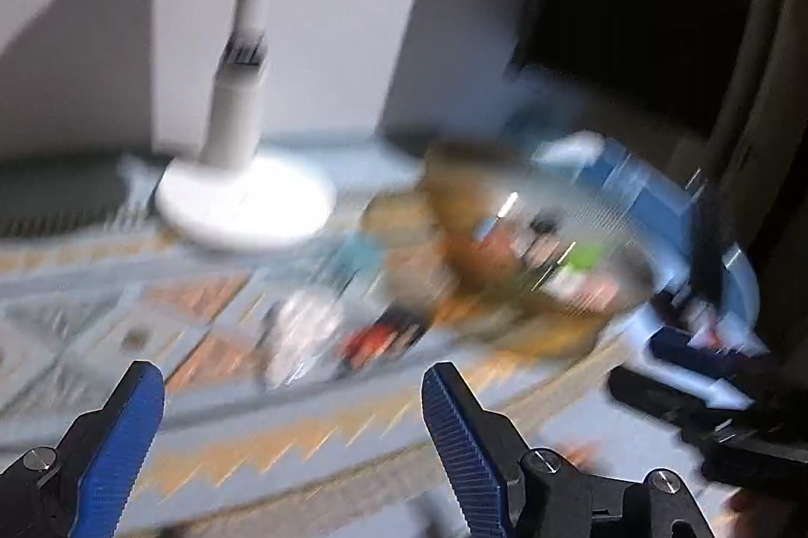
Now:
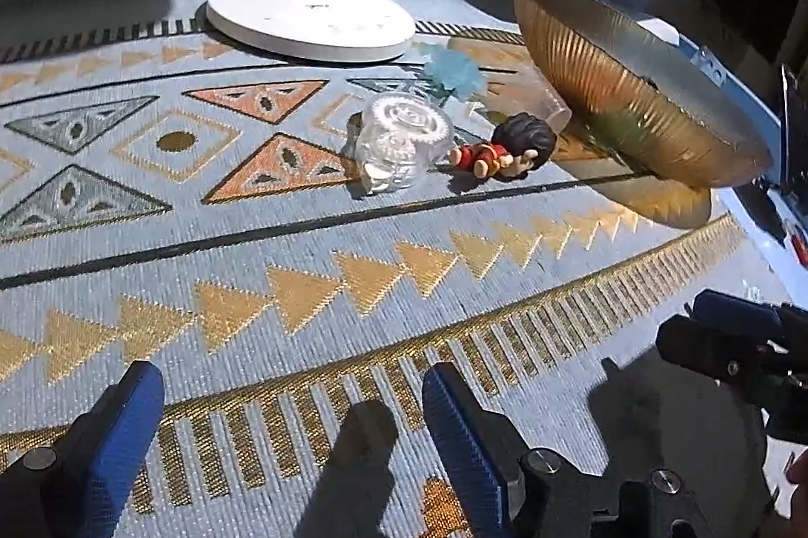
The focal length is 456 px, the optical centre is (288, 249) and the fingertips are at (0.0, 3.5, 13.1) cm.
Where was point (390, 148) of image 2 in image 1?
[292, 343]
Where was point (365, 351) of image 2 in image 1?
[261, 497]
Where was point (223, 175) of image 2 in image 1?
[170, 371]
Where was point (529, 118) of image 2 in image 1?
[418, 293]
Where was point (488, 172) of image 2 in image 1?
[371, 353]
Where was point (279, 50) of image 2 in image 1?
[214, 244]
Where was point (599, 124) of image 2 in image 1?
[490, 279]
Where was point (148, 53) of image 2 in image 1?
[111, 248]
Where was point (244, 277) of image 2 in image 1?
[184, 449]
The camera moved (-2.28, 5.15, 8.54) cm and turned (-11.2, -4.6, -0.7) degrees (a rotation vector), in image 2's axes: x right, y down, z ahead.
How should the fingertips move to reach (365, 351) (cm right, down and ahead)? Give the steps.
Match in image 1: (261, 497)
Lens distortion: too large to triangulate
Depth ≈ 14.5 cm
Right of the camera = (x − centre x) × depth ÷ focal length = (365 − 288) × 14.5 ÷ 456 = 2.4 cm
Down from the camera = (y − centre y) × depth ÷ focal length = (351 − 249) × 14.5 ÷ 456 = 3.2 cm
Offset = (right, down, depth) − fingertips = (2.4, 3.2, 14.5) − (0.0, 3.5, 13.1) = (2.4, -0.3, 1.4) cm
Would the fingertips close on that exact spot? maybe
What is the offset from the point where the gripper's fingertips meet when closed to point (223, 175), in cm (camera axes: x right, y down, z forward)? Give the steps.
Match in image 1: (170, 371)
Lens distortion: too large to triangulate
Depth ≈ 19.2 cm
Right of the camera = (x − centre x) × depth ÷ focal length = (223 − 288) × 19.2 ÷ 456 = -2.7 cm
Down from the camera = (y − centre y) × depth ÷ focal length = (175 − 249) × 19.2 ÷ 456 = -3.1 cm
Offset = (right, down, depth) − fingertips = (-2.7, -3.1, 19.2) − (0.0, 3.5, 13.1) = (-2.7, -6.6, 6.1) cm
Would the fingertips close on that exact spot? no
